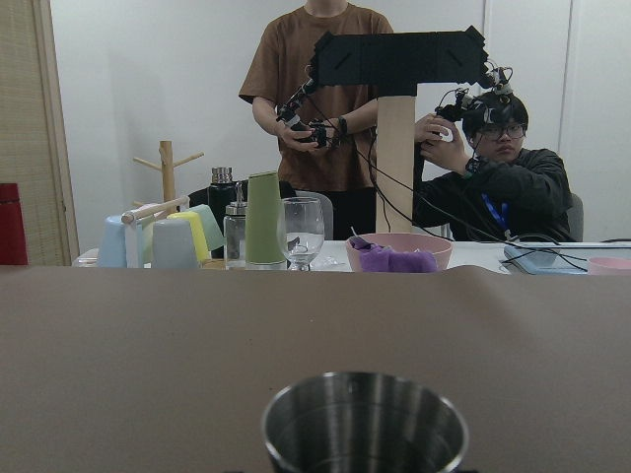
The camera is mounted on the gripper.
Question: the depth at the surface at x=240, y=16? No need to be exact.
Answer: 95 in

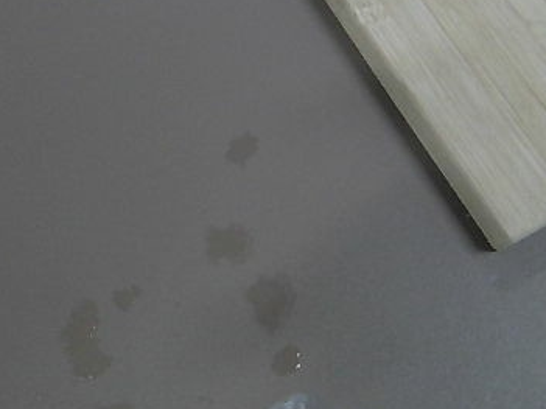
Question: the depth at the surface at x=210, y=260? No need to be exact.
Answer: 14 in

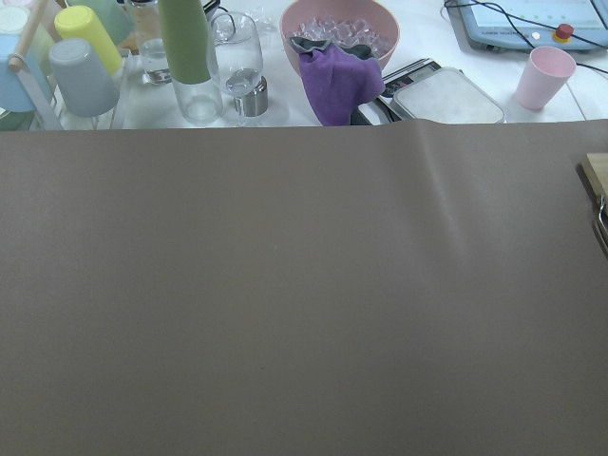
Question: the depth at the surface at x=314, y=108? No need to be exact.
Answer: 28 in

